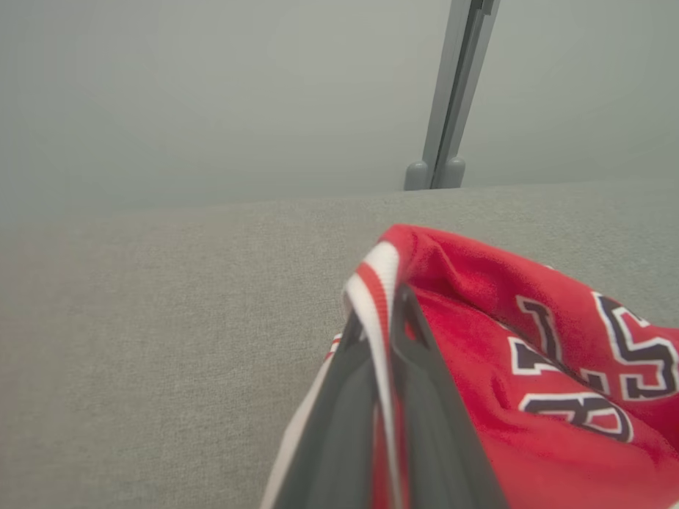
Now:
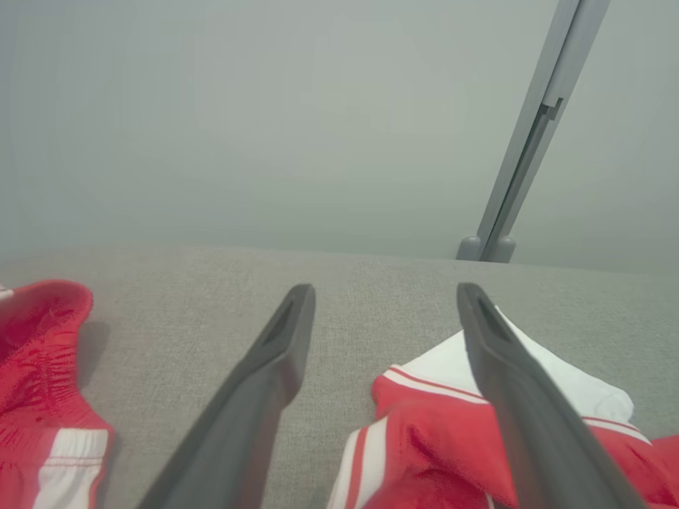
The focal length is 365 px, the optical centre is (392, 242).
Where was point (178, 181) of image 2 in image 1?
[67, 143]
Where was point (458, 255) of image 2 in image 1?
[405, 183]
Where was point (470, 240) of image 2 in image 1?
[416, 166]
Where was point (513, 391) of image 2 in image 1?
on the gripper
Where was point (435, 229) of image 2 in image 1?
[377, 159]
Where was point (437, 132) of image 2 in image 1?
[359, 45]
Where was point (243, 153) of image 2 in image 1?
[133, 100]
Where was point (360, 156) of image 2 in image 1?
[274, 85]
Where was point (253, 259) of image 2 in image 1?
[143, 226]
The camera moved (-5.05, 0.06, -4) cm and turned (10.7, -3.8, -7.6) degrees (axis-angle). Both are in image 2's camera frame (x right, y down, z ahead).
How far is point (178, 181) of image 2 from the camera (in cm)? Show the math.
Match in image 1: (67, 143)
Lens distortion: too large to triangulate
Depth ≈ 53.4 cm
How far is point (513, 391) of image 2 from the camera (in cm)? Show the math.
Match in image 1: it moves with the camera, so can't triangulate
Depth ≈ 7.2 cm
